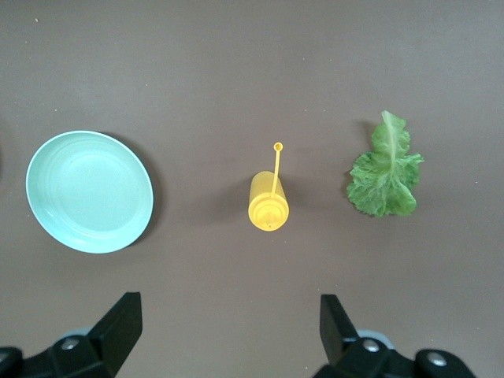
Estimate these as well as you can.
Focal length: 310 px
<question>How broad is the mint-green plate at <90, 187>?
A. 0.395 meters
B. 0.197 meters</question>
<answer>B</answer>
